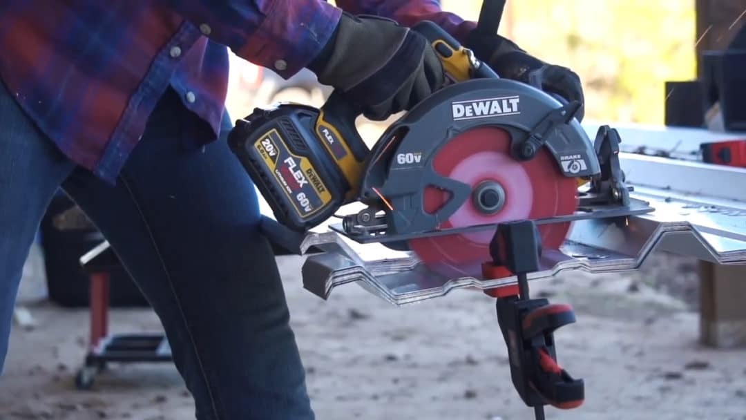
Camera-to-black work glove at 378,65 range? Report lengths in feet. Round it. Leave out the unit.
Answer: 5
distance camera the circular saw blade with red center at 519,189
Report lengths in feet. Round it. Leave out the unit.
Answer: 6
